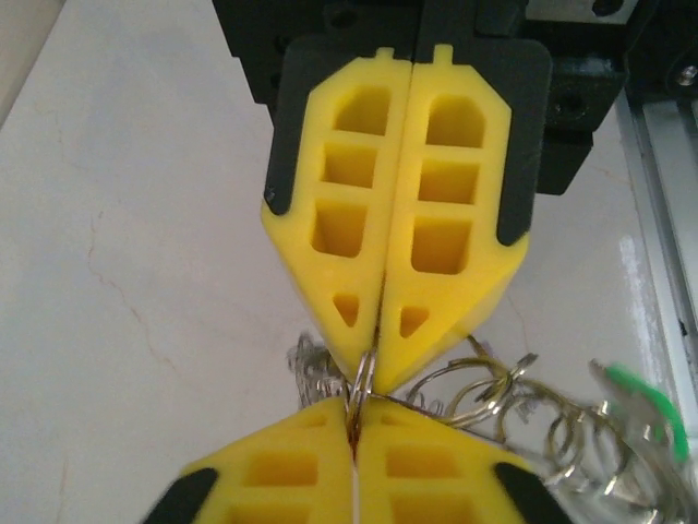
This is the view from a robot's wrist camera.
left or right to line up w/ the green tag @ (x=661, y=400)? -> right
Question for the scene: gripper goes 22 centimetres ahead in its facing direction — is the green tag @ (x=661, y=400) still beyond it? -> no
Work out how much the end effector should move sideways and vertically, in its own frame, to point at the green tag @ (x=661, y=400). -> right by 17.1 centimetres / down by 10.0 centimetres
